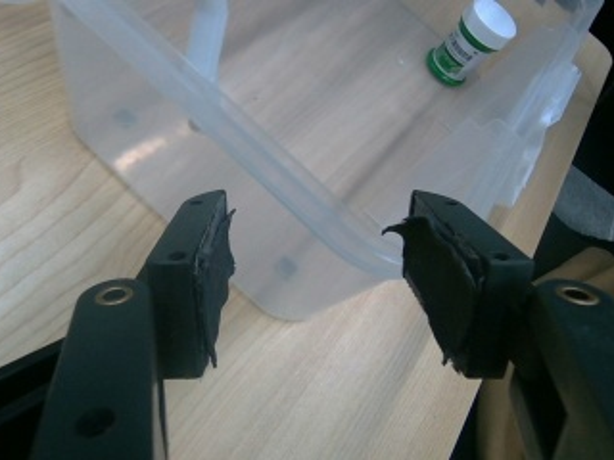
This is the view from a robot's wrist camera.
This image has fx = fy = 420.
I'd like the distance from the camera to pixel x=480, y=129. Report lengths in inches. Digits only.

7.2

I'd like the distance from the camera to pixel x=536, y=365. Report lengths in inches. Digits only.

2.9

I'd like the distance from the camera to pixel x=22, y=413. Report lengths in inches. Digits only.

2.4

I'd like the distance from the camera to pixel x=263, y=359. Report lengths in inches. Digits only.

7.9

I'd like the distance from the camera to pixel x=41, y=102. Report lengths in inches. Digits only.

8.2

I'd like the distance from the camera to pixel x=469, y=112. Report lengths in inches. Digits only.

13.8

